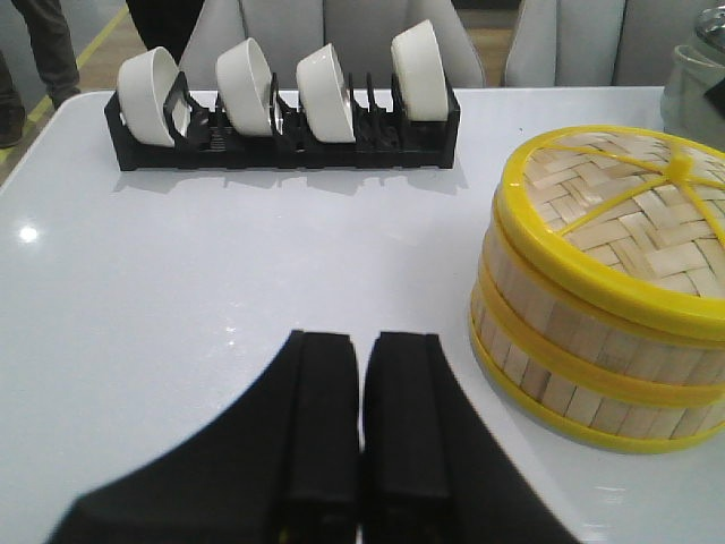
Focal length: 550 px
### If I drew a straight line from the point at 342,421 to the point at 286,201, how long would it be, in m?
0.558

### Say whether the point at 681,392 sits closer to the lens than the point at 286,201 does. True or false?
true

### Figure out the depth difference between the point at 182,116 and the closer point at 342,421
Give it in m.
0.616

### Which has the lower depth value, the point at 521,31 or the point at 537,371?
point at 537,371

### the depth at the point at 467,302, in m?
0.516

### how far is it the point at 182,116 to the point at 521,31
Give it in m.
0.586

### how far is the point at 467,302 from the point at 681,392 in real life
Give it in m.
0.194

